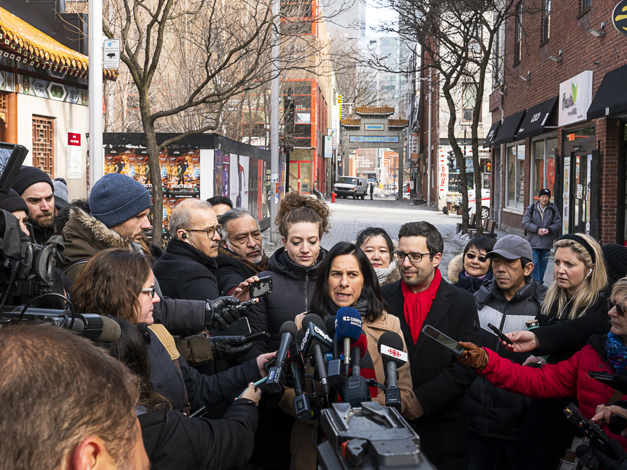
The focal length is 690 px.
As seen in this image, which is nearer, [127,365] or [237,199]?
[127,365]

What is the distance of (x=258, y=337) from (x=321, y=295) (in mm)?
404

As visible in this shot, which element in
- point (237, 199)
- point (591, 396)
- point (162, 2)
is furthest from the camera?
point (237, 199)

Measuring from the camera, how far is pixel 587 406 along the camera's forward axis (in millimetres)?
3563

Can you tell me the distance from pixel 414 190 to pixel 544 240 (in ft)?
168

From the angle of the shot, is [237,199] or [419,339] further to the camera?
[237,199]

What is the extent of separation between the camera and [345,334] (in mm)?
2523

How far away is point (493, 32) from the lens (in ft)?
64.8

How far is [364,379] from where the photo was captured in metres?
2.31

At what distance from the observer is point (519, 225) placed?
23.2 metres

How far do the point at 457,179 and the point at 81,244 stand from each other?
42908 mm

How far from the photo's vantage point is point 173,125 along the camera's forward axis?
30.7 meters

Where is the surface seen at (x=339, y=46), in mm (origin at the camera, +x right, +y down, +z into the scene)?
(1978, -14461, 52831)

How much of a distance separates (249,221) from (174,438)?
3270 millimetres

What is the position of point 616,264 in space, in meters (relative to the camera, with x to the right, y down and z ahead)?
(2.12, 0.21, 4.84)

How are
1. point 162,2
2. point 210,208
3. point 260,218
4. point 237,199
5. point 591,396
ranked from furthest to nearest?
point 260,218 → point 237,199 → point 162,2 → point 210,208 → point 591,396

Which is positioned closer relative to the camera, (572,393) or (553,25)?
(572,393)

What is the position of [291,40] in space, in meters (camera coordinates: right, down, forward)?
(-0.73, -6.52, 23.04)

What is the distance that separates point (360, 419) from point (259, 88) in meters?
30.7

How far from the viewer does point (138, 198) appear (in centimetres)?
427

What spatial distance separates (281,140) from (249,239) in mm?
34457

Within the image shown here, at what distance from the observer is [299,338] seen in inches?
123

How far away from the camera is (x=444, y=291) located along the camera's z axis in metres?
4.06
